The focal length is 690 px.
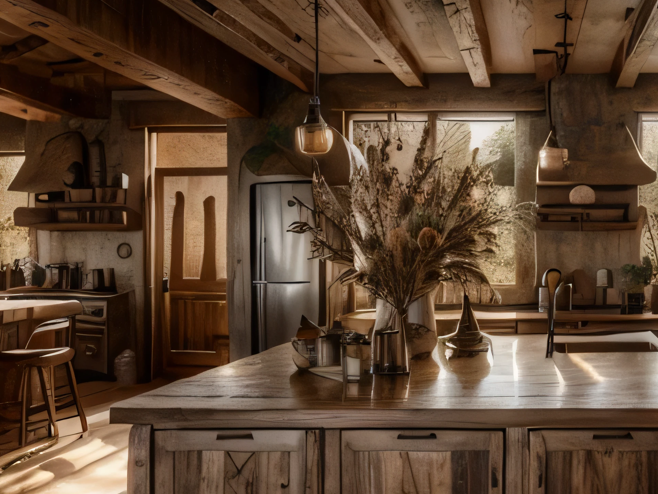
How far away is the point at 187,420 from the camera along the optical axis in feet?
6.66

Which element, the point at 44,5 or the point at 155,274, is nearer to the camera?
the point at 44,5

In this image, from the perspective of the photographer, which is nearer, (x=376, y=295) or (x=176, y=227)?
(x=376, y=295)

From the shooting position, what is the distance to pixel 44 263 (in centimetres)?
831

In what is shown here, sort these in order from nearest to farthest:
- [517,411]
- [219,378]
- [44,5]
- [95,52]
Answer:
[517,411], [219,378], [44,5], [95,52]

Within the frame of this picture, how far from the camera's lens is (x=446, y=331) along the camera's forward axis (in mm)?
4788

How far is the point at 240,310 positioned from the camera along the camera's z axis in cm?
630

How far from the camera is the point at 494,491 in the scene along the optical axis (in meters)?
1.87

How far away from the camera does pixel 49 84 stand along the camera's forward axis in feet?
24.0

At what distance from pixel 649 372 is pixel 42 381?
4.41 metres

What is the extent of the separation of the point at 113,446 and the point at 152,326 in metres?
2.66

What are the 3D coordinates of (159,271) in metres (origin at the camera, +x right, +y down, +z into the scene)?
(-1.76, 0.29, 7.87)

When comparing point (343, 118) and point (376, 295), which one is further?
point (343, 118)

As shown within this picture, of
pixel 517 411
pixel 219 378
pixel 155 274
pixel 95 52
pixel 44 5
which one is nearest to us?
pixel 517 411

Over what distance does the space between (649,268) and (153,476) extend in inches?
171

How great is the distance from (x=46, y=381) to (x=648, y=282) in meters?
4.53

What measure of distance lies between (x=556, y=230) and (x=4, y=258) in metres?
6.63

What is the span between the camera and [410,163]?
6.00m

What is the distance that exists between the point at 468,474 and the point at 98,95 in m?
6.80

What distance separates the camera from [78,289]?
7922 mm

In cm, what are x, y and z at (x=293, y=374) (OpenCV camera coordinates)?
(-12, 47, 255)

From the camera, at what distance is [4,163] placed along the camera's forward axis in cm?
938

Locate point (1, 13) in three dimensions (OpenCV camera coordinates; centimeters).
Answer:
(-164, -119, 407)
